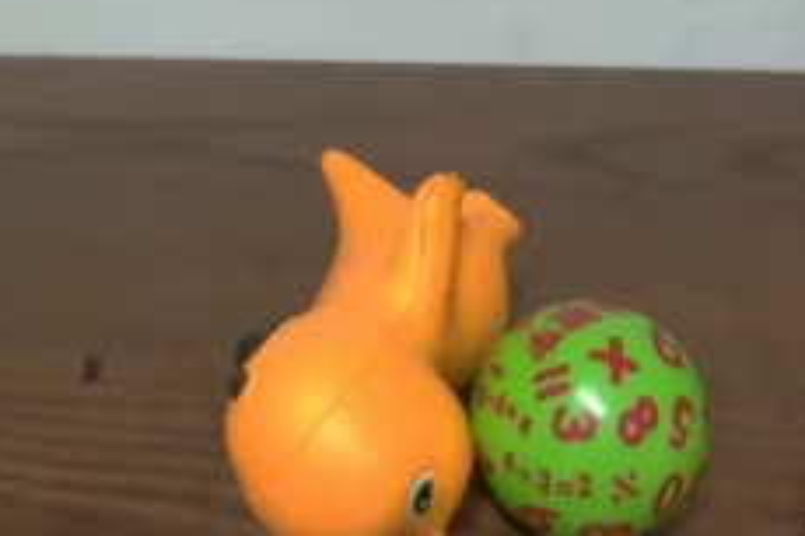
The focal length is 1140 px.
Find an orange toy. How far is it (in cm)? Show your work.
Pixel: (344, 422)
Edge pixels: (262, 340), (460, 386)
Apparent size = √((460 - 262)² + (386 - 340)²) = 203 px
Physical size ≈ 5.7 cm
Distance from the camera = focal length · physical size / apparent size = 1140 · 5.7 / 203 = 32.0 cm
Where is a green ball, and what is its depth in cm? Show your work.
Pixel: (586, 394)
Edge pixels: (474, 423), (705, 423)
Apparent size = 705 - 474 = 231 px
Physical size ≈ 6.2 cm
Distance from the camera = focal length · physical size / apparent size = 1140 · 6.2 / 231 = 30.6 cm
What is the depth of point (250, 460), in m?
0.30
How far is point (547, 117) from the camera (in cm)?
57.4
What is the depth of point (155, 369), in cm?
40.8
